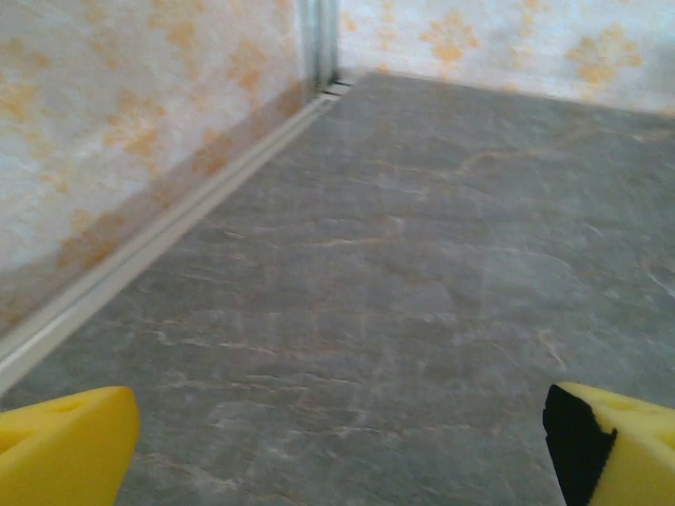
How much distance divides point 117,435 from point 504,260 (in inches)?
8.51

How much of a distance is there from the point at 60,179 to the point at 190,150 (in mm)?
120

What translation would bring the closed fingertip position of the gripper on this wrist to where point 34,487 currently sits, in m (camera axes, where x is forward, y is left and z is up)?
(-0.027, 0.050, -0.003)

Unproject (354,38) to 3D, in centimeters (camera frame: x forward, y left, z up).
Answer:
(47.8, -2.6, 25.0)

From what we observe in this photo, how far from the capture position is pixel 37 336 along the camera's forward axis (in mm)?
217

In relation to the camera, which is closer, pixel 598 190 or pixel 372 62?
pixel 598 190

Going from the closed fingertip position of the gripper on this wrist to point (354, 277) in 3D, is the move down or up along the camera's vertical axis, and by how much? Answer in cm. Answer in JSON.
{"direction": "up", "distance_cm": 2.1}

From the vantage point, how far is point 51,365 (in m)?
0.202

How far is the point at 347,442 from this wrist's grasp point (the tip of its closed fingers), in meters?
0.088

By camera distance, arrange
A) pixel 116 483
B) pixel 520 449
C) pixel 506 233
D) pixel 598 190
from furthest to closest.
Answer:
pixel 598 190, pixel 506 233, pixel 520 449, pixel 116 483

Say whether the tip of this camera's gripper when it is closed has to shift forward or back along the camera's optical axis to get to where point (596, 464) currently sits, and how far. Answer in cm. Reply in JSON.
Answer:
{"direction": "back", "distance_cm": 1.9}

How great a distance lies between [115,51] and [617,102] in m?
0.434

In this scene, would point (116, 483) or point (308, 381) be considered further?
point (308, 381)

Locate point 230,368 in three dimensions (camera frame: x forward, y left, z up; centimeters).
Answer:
(19.8, 4.9, -5.5)

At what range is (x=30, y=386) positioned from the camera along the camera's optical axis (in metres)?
0.195

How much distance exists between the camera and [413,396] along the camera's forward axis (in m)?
0.183

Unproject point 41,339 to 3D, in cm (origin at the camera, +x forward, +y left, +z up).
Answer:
(21.5, 15.2, -4.5)

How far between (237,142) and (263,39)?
0.106m

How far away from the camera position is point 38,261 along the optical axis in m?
0.284

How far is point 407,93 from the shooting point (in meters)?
0.422

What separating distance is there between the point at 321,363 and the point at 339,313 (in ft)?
0.101

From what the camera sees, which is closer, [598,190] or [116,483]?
[116,483]

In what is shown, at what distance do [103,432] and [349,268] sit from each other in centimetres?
17.1

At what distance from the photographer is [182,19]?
327 mm

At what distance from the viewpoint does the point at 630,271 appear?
23.2 cm

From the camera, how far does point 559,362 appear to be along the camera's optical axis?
0.193 m

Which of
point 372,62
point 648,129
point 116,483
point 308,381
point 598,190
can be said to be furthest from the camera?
point 372,62
